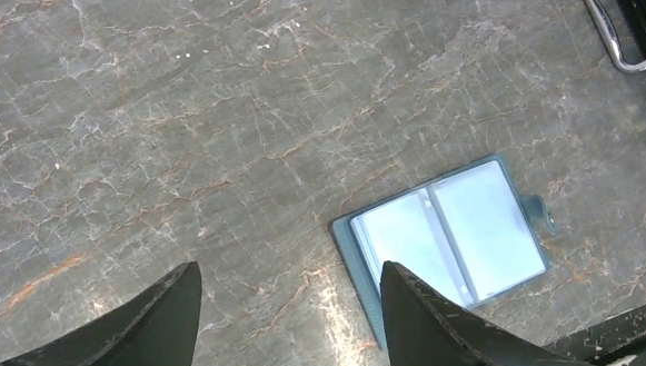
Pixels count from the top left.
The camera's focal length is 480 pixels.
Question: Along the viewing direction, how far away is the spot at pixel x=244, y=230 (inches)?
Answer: Estimated at 13.4 in.

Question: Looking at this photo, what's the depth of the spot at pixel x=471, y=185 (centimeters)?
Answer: I'd estimate 38.3 cm.

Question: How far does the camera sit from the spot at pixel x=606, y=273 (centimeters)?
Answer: Roughly 41.7 cm.

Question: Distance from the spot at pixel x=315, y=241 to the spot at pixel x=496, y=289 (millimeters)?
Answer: Estimated: 146 mm.

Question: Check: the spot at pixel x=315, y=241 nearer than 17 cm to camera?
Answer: no

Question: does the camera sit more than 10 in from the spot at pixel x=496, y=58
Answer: yes

